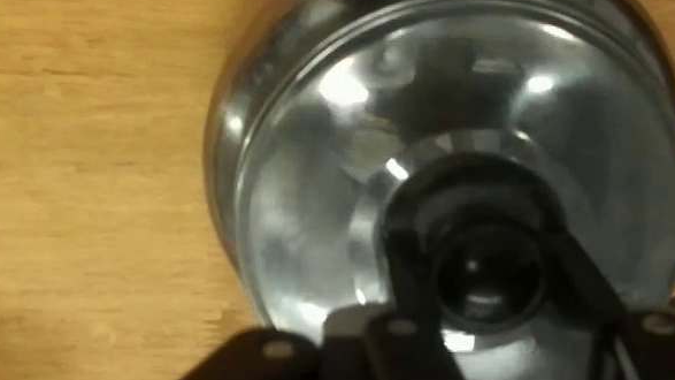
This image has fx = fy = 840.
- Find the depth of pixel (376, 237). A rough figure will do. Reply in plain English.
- It's roughly 0.17 m from the lens.
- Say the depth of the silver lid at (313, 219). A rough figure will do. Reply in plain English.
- That's 0.17 m.
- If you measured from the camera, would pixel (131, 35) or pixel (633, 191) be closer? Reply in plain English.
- Pixel (633, 191) is the nearer one.
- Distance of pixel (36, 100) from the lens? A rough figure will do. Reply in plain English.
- About 0.25 m.
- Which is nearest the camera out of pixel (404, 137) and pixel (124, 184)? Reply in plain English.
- Pretty sure it's pixel (404, 137).
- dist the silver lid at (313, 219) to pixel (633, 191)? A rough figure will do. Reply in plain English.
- Approximately 0.07 m.
